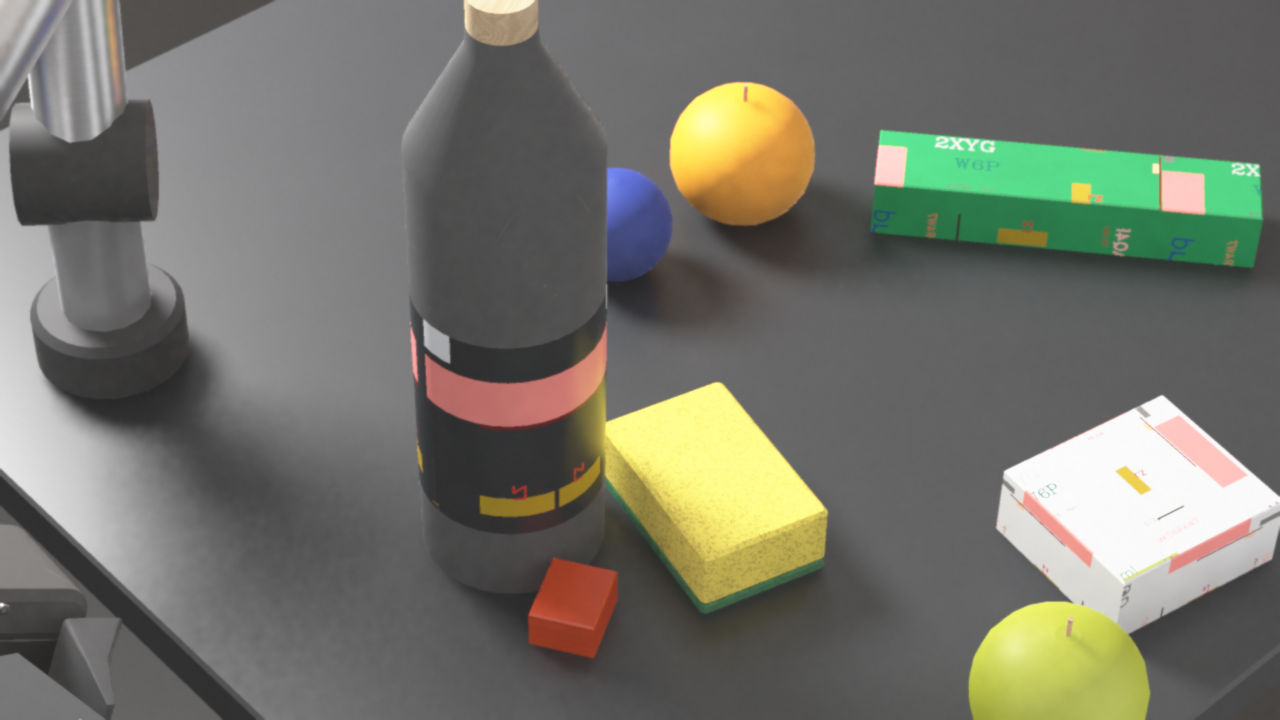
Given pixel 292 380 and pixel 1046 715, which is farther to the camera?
pixel 292 380

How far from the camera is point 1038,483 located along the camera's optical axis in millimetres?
1333

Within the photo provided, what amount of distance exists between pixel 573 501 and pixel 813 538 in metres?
0.115

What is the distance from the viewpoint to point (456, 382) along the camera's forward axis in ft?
4.093

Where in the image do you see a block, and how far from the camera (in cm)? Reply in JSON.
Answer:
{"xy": [573, 607], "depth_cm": 129.6}

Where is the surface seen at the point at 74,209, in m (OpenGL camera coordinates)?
(-0.270, 0.072, -1.351)

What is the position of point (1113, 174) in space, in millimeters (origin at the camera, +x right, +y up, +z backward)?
(254, 99, -1516)

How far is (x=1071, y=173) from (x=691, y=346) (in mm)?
231

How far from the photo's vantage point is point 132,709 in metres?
2.186

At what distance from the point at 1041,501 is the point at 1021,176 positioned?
0.824ft

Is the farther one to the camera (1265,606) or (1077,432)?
(1077,432)

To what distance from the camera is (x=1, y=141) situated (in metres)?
1.580

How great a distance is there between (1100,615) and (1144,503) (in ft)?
0.344

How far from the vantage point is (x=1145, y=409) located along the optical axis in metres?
1.372

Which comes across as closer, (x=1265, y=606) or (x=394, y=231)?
(x=1265, y=606)

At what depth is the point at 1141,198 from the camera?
1501mm

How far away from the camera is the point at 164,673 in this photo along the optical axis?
7.264 feet

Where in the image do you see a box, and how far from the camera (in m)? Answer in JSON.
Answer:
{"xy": [1139, 515], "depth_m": 1.318}

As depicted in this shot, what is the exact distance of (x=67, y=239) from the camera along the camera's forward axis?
137.4 cm
